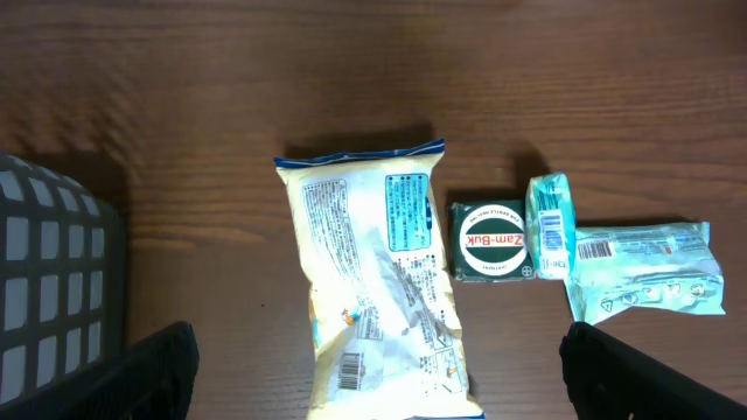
jaw tips to the chip bag at pixel [379, 291] forward along the tool axis: 15.4 cm.
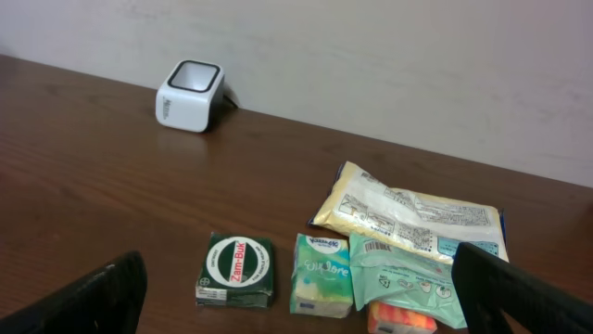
jaw tips to the mint-green pouch at pixel [413, 277] forward along the tool axis: 11.4 cm.
